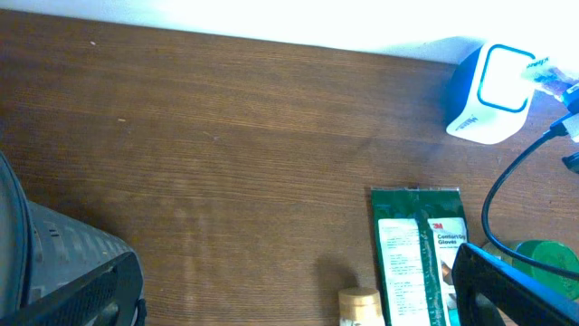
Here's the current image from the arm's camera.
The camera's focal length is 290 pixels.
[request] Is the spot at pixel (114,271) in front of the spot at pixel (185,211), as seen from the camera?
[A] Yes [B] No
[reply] A
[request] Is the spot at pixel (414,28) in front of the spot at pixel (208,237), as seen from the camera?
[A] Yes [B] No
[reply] B
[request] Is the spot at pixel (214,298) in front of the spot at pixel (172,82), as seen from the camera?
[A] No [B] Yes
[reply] B
